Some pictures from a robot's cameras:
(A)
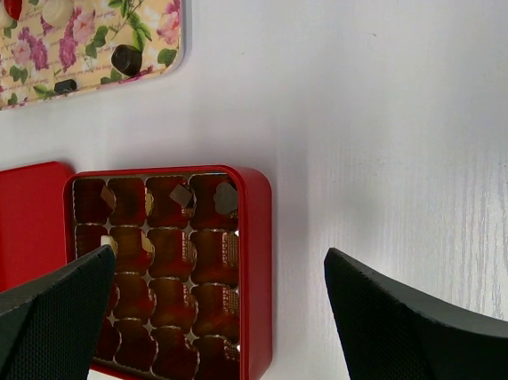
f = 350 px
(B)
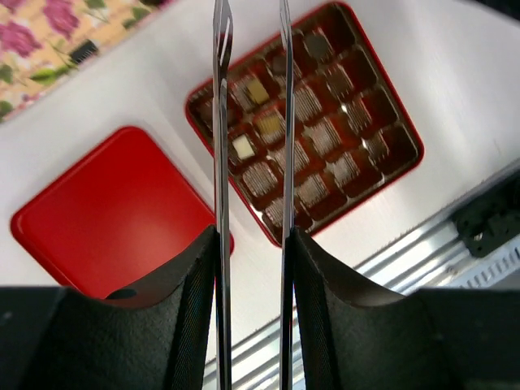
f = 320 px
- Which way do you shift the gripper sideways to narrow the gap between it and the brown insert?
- Right
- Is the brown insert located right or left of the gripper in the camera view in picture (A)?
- Left
